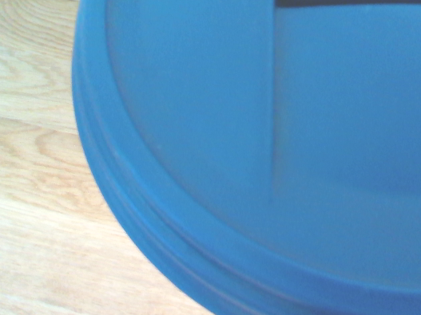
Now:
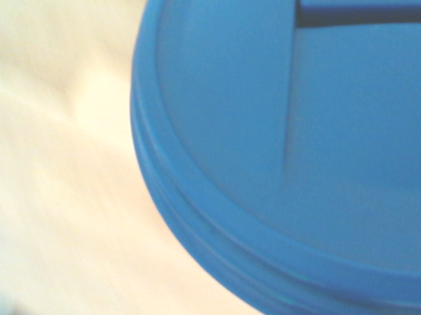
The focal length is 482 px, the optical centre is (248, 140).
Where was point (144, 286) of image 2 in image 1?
out of view
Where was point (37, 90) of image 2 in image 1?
out of view
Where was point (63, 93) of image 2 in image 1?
out of view
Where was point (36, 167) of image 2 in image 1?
out of view
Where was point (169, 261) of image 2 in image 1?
out of view
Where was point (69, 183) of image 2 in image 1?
out of view
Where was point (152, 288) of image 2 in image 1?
out of view
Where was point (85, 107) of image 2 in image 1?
out of view
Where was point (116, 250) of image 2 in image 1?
out of view
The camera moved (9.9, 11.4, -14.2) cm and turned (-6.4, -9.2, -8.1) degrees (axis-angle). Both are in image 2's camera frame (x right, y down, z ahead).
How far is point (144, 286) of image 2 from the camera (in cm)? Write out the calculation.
In image 1: out of view, so can't triangulate
Estimated depth: about 41.2 cm
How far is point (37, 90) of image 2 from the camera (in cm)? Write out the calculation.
In image 1: out of view, so can't triangulate
Estimated depth: about 41.6 cm
